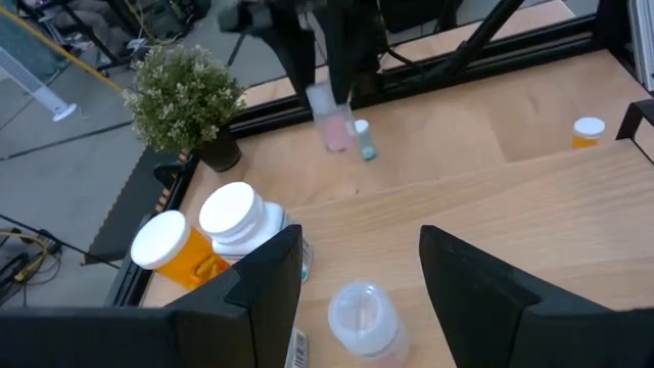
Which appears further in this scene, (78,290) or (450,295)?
(78,290)

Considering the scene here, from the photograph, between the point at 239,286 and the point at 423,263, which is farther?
the point at 423,263

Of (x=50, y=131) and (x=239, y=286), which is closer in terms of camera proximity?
(x=239, y=286)

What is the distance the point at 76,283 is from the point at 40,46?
3.70 meters

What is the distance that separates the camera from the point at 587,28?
49.7 cm

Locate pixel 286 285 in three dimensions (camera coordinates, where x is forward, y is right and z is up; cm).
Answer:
(8.4, -1.1, -2.5)

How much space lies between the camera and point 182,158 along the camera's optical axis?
64.2 cm

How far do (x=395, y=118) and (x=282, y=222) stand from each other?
1.257 ft

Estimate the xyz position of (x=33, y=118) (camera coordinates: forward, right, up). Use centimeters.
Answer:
(401.6, -363.8, 85.2)

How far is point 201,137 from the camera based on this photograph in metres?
0.51

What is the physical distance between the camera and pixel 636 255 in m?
0.18

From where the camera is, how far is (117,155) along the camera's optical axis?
2686 millimetres

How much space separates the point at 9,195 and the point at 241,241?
385.4 centimetres

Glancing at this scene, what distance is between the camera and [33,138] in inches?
141.88

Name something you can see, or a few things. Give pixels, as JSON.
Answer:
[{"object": "clear bottle", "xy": [360, 319]}]

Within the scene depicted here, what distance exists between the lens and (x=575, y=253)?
0.20 m

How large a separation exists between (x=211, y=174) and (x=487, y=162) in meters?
0.47

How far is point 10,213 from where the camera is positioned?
268.6 cm
